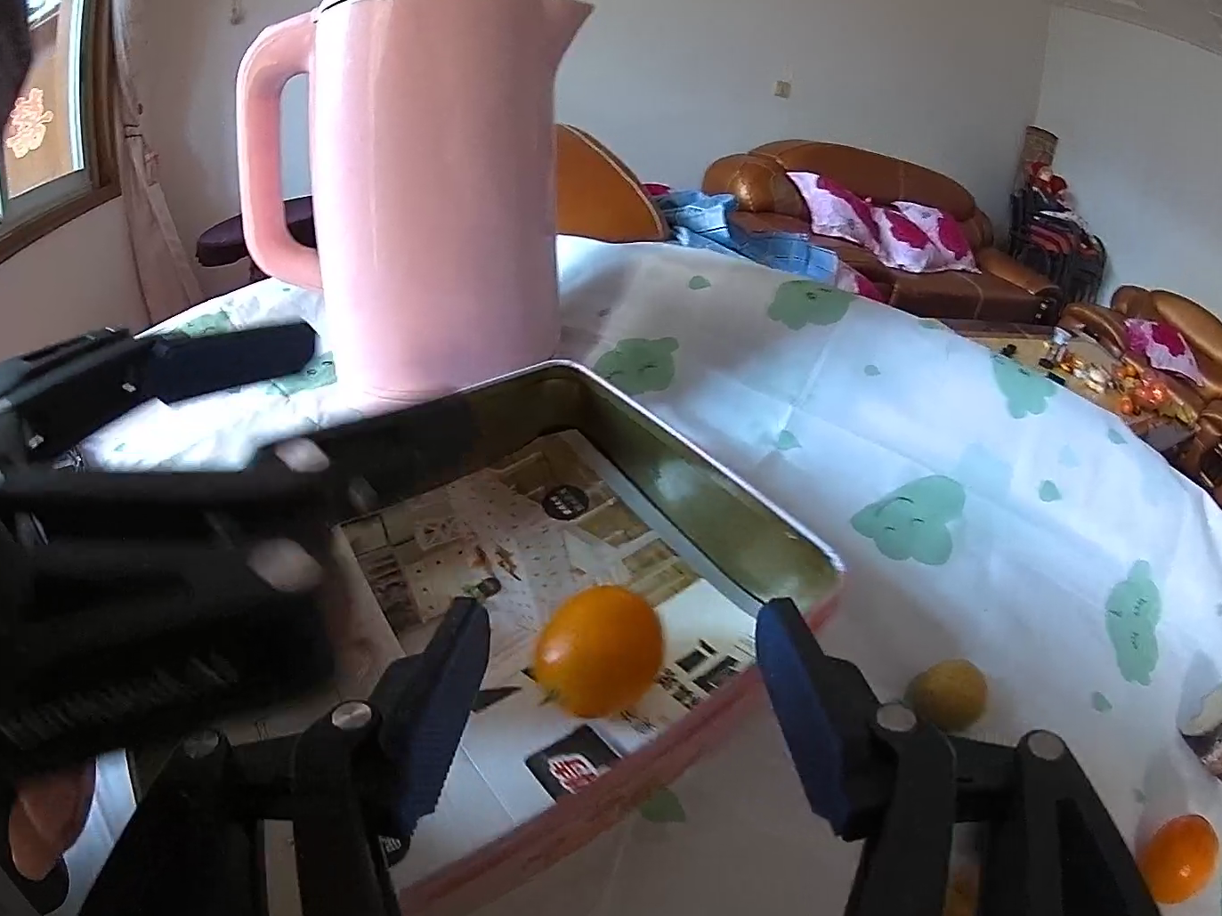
1. Which way, right or left in the image, would the pink jug be shoved if the yellowish fruit at pixel [947, 695] were pushed straight into it?
left
2. Nudging the yellowish fruit at pixel [947, 695] so it sits further from the image's vertical centre line means moving it which way, right or left?
right
3. Looking from the bottom of the picture upward, is the pink jug seen later than the yellowish fruit at pixel [947, 695]?
yes
